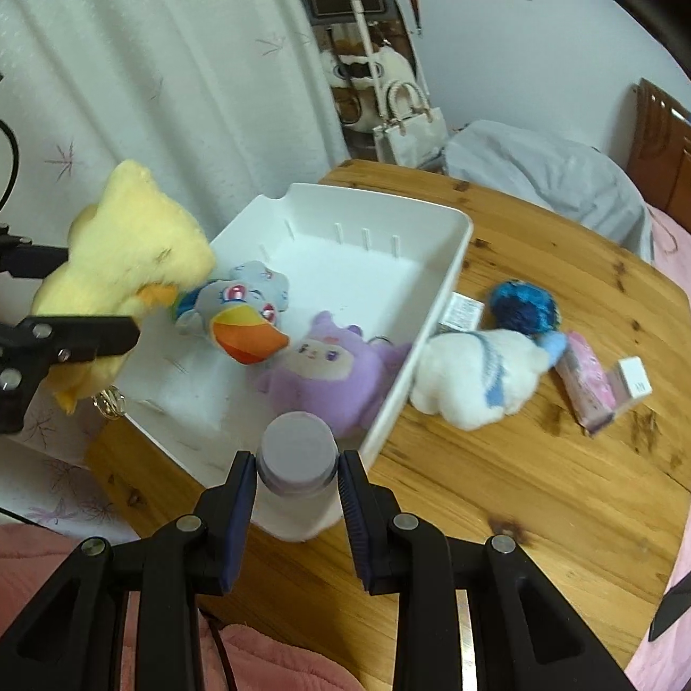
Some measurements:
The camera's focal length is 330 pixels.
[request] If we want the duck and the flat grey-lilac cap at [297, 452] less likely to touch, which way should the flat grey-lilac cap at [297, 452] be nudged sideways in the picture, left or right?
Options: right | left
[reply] right
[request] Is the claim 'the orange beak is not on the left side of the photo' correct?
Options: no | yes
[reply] no
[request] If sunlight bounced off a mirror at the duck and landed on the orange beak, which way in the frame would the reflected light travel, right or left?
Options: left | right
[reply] right
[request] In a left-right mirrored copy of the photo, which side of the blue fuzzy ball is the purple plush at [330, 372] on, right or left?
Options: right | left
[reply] right
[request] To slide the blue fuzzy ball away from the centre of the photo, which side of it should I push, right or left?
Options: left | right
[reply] left
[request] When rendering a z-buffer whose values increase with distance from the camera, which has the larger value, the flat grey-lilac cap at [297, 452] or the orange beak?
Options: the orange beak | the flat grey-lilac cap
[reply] the orange beak
